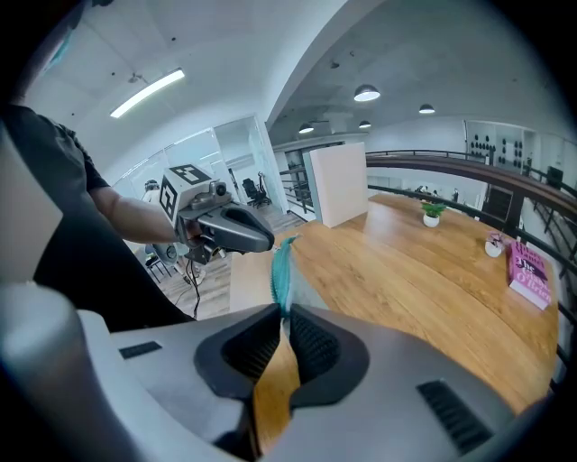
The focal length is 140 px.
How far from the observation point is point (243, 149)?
3951mm

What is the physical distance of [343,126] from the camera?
409.3 cm

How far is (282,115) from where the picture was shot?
364.1 centimetres

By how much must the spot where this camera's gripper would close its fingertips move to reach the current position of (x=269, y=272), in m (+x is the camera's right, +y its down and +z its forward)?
(-0.056, 0.062, 0.331)

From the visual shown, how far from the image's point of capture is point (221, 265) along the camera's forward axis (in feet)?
6.587

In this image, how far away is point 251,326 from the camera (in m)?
0.070

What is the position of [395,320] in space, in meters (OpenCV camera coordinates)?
(0.211, 0.165, 0.202)

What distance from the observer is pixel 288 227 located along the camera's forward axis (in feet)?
8.389

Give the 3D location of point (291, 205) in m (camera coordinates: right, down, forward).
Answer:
(0.086, -0.804, 3.400)

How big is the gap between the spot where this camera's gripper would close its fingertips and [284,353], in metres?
0.209

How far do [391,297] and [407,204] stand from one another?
0.582 meters

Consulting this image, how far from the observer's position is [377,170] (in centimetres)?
512.5

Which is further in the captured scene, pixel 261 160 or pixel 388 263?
pixel 261 160

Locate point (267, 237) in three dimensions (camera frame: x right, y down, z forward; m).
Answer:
(-0.027, 0.001, 0.175)

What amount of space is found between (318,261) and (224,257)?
217.1cm

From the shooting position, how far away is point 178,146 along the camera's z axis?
1945 millimetres

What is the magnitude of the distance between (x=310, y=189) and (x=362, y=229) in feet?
0.939

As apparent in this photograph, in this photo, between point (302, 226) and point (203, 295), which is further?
point (203, 295)

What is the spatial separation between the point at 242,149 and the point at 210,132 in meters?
2.037

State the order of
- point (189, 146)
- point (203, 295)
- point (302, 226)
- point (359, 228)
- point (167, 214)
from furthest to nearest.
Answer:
point (189, 146) > point (203, 295) > point (302, 226) > point (359, 228) > point (167, 214)

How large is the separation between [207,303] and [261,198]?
12.101 ft

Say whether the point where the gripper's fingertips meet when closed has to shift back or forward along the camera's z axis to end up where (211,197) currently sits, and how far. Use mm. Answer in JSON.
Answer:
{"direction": "forward", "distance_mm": 80}

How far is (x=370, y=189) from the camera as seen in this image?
1034 mm

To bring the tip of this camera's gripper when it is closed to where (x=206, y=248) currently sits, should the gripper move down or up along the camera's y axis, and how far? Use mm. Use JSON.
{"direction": "up", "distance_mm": 34}

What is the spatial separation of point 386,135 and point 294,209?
197.92 inches

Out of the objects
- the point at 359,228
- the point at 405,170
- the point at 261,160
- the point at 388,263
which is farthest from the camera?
the point at 405,170
